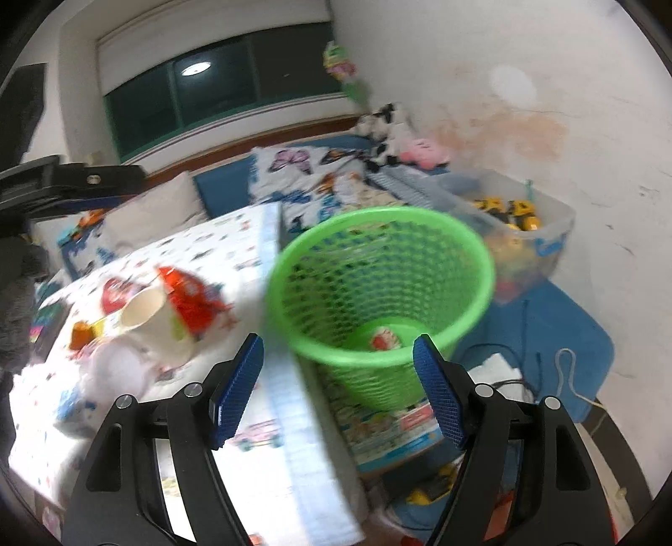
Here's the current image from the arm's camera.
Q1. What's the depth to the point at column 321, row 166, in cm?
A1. About 120.1 cm

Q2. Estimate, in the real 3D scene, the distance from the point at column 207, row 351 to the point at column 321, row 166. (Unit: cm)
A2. About 111.5 cm

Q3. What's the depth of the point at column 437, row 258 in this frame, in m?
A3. About 0.371 m

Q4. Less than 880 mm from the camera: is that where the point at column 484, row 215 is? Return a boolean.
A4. True

